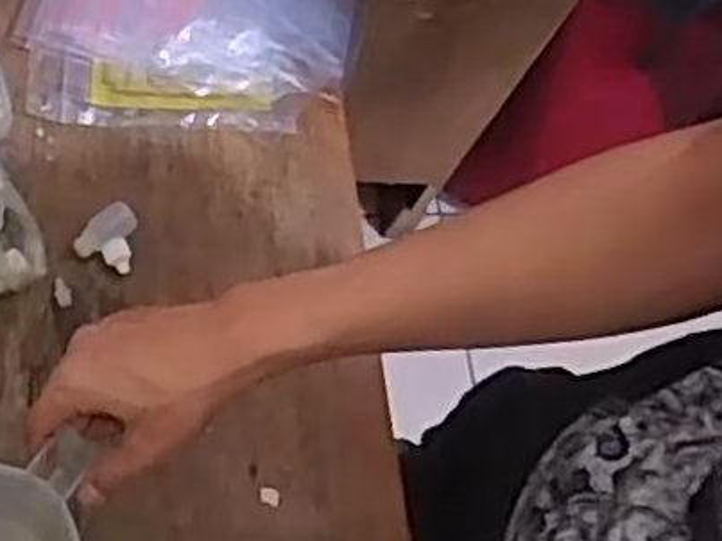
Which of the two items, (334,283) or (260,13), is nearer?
(334,283)

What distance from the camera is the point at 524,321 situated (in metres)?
0.556

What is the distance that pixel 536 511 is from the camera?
523 mm

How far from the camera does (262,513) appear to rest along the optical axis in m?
0.716

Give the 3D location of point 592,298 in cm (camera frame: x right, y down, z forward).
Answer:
(10.2, 1.1, 54.7)

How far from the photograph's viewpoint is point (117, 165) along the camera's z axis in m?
0.772

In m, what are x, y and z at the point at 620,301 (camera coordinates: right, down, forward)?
(0.114, 0.012, 0.546)

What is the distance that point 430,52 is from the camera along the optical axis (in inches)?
44.61

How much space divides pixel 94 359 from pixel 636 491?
0.883ft

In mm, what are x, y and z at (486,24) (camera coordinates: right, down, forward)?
(117, -239, 1095)

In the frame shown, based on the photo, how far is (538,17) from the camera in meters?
1.086

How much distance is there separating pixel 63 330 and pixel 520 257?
1.068ft

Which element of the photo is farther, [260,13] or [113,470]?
[260,13]

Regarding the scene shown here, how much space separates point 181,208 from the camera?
777mm

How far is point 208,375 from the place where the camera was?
562mm

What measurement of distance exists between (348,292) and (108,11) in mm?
377

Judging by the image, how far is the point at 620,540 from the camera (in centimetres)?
45.7

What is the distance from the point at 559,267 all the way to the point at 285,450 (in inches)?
10.68

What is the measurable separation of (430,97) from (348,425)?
515mm

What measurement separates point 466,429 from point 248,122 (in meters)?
0.333
